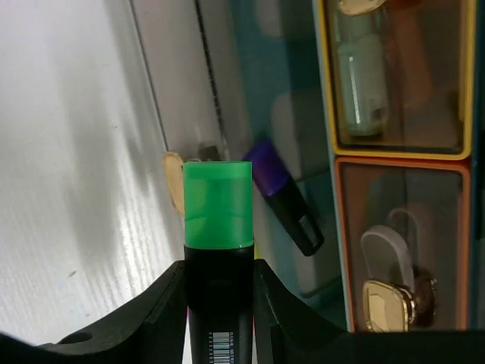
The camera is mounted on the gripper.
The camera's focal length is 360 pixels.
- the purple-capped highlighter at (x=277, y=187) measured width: 25 mm.
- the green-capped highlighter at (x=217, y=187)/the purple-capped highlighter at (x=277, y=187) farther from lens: The purple-capped highlighter.
